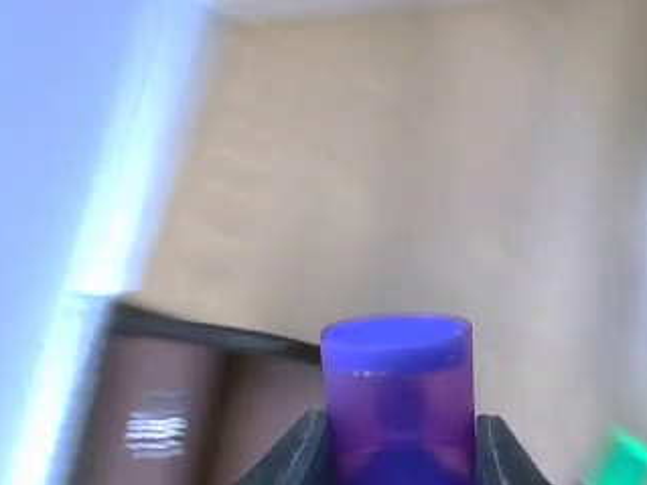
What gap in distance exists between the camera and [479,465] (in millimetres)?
112

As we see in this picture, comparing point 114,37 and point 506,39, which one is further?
point 114,37

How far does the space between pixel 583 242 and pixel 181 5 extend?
330 mm

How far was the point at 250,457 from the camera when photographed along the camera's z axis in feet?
1.17

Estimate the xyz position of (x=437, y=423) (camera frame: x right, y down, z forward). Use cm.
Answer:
(1.9, 3.0, 13.0)

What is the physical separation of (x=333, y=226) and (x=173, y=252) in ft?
0.38

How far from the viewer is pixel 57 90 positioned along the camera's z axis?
1.684 feet

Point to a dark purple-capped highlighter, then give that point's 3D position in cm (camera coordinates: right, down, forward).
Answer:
(398, 386), at (1.2, 2.4, 12.9)

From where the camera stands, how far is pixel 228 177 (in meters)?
0.54

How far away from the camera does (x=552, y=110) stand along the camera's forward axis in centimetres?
44.8

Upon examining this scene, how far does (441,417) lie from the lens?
0.13 m

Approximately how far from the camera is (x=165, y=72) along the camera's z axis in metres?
0.58

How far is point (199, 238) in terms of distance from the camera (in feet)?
1.74

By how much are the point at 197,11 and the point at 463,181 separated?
246 millimetres

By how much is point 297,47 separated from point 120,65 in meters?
0.11

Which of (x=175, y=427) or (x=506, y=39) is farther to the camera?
(x=506, y=39)

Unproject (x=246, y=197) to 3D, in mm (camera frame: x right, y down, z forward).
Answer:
(-47, -27, 524)

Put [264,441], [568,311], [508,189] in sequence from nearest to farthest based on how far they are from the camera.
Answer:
[264,441] < [568,311] < [508,189]
